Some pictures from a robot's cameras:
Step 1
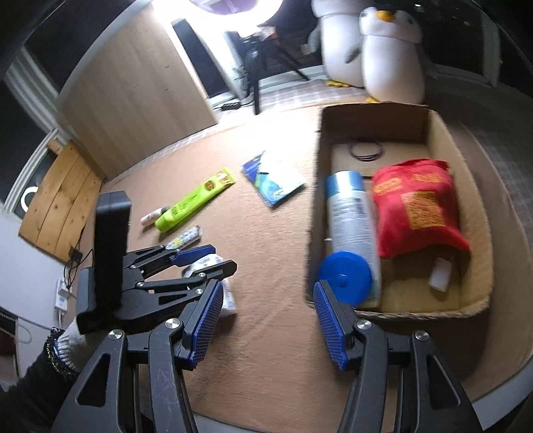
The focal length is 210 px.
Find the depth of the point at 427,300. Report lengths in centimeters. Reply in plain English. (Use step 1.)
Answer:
I'd say 15.5 centimeters.
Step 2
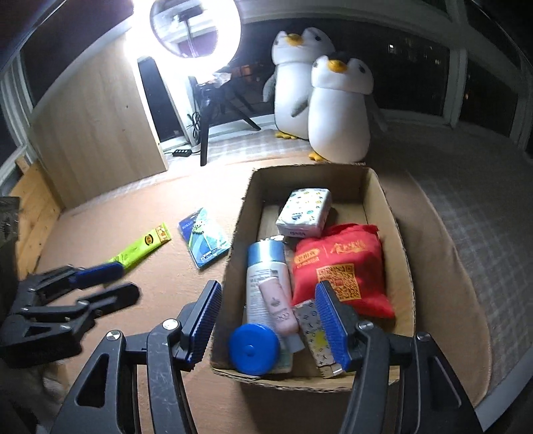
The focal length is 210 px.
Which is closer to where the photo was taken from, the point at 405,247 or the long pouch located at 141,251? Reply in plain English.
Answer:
The point at 405,247 is the nearer one.
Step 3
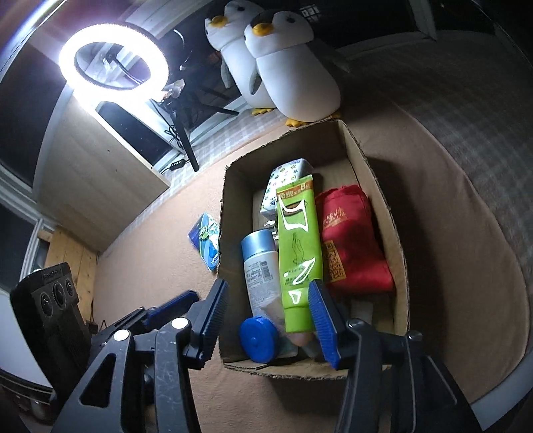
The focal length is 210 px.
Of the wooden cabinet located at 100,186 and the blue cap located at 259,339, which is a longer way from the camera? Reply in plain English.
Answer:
Probably the wooden cabinet.
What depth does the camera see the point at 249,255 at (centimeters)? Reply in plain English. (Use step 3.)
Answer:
Around 23.0 centimeters.
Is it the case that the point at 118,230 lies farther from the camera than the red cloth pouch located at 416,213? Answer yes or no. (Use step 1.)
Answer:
No.
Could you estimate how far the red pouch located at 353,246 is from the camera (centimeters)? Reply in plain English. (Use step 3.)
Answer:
Estimated at 16.8 centimeters.
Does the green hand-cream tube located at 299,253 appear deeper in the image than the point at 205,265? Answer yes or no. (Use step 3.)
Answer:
No.
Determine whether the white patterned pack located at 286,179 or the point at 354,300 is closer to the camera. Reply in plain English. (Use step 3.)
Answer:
Pretty sure it's the point at 354,300.
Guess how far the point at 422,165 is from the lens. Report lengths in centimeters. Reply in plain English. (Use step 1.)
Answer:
That's 17.7 centimeters.
